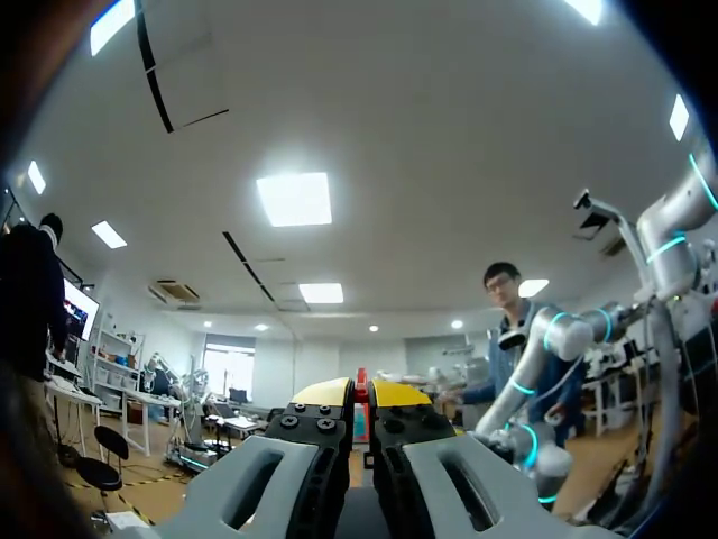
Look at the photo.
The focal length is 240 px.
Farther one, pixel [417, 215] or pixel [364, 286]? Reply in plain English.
Between pixel [417, 215] and pixel [364, 286], the more distant from the lens is pixel [364, 286].
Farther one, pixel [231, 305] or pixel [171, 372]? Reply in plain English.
Between pixel [231, 305] and pixel [171, 372], the more distant from the lens is pixel [231, 305].
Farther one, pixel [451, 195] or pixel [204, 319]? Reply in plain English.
Between pixel [451, 195] and pixel [204, 319], the more distant from the lens is pixel [204, 319].
